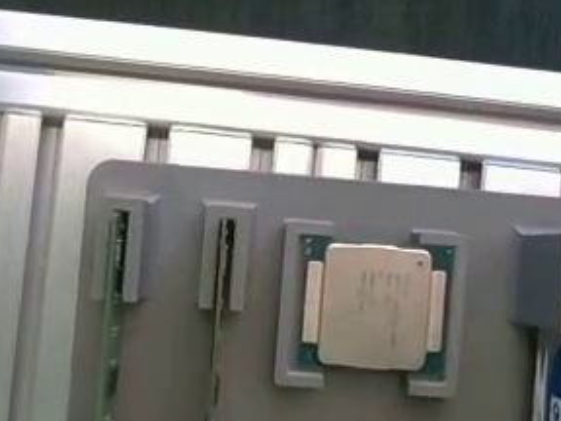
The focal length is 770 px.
What distance separates the point at [147, 8] from the point at [189, 178] in cm? Leave out the unit.
Answer: 90.5
Out of the point at [147, 8] and the point at [515, 174], which is closer in?
Answer: point at [515, 174]
What is the distance between the point at [131, 123] and the point at [427, 262], measured point to point in cm? Leave out the unit.
Answer: 12.0
Between the point at [189, 178] and the point at [191, 4], how much farther out is the latter in cm? Leave out the unit.
Answer: 85.0
What is the depth value of the point at [131, 123] in cm? Leave out the unit.
Answer: 28.8
